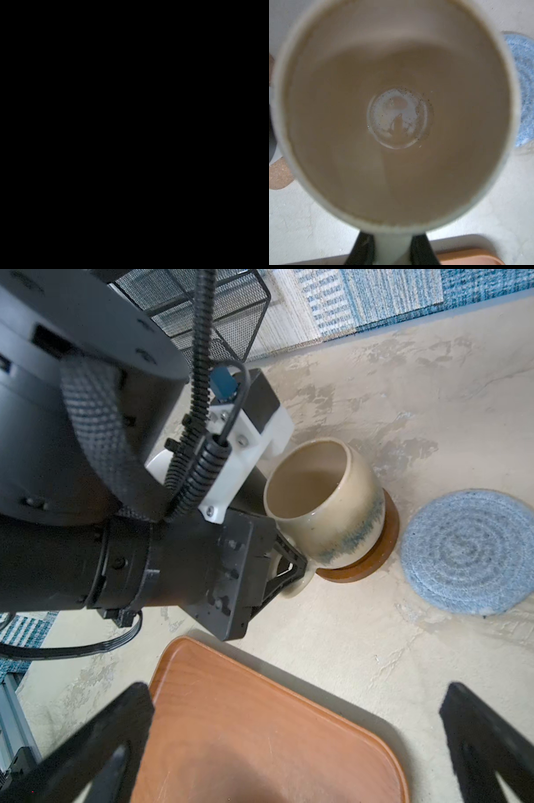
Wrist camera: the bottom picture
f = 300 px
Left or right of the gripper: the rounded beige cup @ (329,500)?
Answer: I'd say right.
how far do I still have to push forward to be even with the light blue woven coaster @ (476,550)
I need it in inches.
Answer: 6.0 inches along the approach axis.
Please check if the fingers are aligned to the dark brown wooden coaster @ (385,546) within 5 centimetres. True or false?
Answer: False
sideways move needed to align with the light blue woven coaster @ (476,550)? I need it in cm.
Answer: Should be 15.0 centimetres to the right.
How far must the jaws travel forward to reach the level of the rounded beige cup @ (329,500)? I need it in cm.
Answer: Looks like 14.4 centimetres.
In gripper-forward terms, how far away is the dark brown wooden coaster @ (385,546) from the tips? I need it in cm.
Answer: About 18.8 centimetres along the axis.
